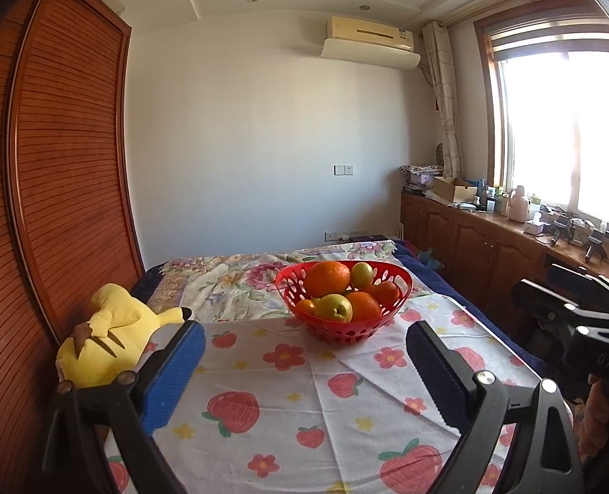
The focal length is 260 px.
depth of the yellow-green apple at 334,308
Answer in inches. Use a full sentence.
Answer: The yellow-green apple at 334,308 appears at a camera distance of 14.6 inches.
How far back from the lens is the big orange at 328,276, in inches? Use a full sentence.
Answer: The big orange at 328,276 has a depth from the camera of 18.9 inches.
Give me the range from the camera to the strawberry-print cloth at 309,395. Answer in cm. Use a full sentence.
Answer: Seen from the camera, the strawberry-print cloth at 309,395 lies at a depth of 32.6 centimeters.
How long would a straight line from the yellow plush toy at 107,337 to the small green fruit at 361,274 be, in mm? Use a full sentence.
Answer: From the yellow plush toy at 107,337 to the small green fruit at 361,274 it is 648 millimeters.
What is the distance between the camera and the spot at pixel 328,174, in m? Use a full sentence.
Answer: The camera is separated from the spot at pixel 328,174 by 2.162 meters.
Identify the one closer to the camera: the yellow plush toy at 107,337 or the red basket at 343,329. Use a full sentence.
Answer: For the yellow plush toy at 107,337 versus the red basket at 343,329, closer to the camera is the red basket.
